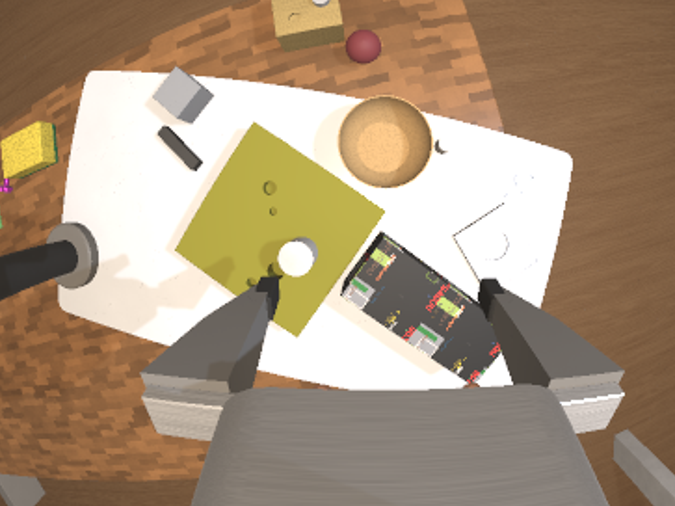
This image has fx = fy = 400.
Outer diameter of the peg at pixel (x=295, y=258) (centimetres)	3
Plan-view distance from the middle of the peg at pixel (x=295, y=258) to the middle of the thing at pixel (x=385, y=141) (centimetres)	14
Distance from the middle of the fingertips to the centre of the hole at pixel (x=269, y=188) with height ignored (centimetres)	11
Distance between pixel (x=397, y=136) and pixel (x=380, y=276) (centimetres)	16
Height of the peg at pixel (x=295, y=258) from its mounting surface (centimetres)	4
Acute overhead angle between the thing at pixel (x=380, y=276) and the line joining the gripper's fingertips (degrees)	35
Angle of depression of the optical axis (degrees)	81
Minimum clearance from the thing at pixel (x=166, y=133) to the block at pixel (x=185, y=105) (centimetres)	2
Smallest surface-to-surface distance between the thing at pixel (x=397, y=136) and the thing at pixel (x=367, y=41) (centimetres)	5
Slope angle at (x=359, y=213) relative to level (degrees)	0
